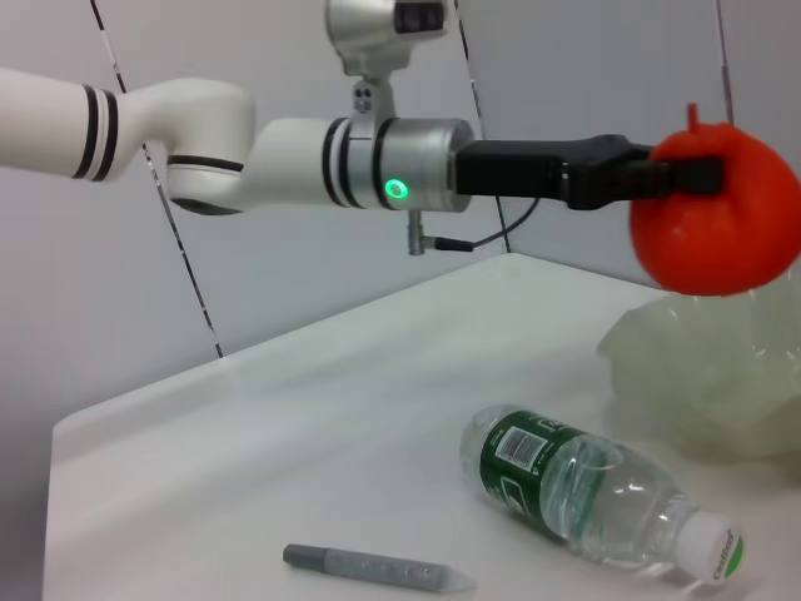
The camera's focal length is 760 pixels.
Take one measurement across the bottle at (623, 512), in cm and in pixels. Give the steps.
Actual span ≈ 17.8 cm
Edges: (469, 424), (731, 574)
Span in pixels = √((731 - 469)² + (574 - 424)²) = 302 px
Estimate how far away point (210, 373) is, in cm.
86.3
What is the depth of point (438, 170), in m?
0.470
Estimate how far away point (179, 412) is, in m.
0.775
